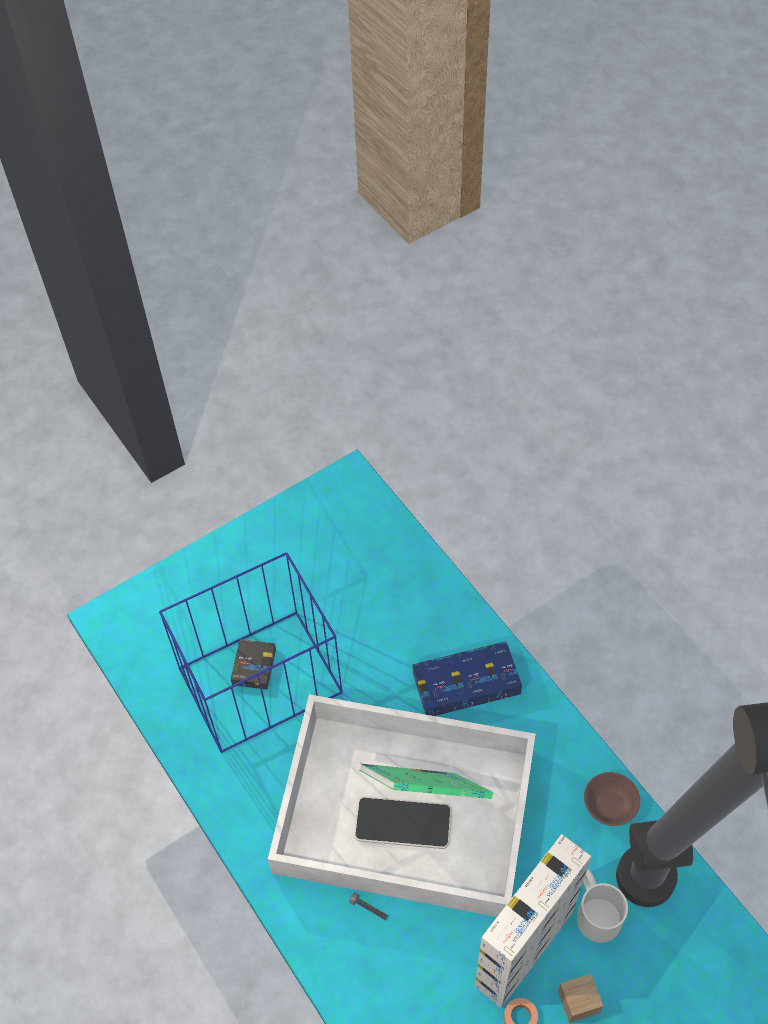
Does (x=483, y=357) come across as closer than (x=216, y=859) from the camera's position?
No

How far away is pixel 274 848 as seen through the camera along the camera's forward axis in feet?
7.052

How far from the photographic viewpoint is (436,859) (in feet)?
7.238

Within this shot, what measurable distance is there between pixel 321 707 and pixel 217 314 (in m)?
1.792

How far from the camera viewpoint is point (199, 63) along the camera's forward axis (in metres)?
4.419

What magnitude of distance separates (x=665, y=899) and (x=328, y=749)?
24.58 inches

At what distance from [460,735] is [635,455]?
1423 millimetres

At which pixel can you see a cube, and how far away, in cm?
(580, 998), 203.2 cm

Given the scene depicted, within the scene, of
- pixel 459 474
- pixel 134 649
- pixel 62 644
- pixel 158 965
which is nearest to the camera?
pixel 134 649

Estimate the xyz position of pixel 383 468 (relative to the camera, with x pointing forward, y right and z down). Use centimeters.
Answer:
(348.7, -0.1, -11.6)

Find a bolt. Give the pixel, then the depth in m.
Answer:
[367, 906], 2.156 m

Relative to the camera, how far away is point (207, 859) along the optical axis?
2.916 metres

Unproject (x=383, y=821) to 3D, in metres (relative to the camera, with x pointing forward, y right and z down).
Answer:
(2.236, -0.001, 0.529)

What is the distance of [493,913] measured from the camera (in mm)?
2143

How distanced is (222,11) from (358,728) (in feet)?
10.273

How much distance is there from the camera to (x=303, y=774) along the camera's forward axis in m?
2.295

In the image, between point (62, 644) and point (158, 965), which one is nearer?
point (158, 965)

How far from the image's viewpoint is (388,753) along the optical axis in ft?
7.587

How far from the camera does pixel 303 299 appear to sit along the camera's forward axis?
382.4 centimetres
